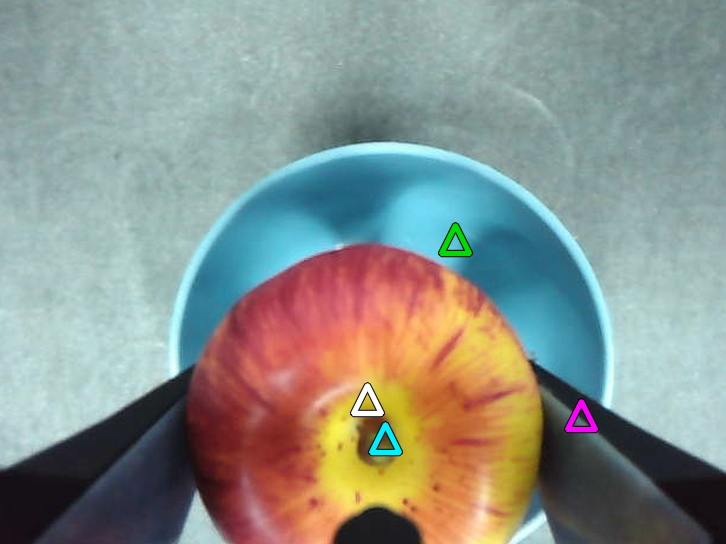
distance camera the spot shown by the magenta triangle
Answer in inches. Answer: It's about 3.9 in away.
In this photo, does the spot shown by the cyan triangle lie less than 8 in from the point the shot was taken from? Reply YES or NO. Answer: YES
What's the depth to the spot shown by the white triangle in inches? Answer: The depth is 3.5 in.
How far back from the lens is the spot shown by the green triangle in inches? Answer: Estimated at 7.2 in.
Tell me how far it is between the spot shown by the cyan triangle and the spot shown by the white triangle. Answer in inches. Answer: Roughly 0.3 in.
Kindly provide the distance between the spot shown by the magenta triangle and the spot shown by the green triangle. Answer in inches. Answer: About 3.6 in, straight-line.
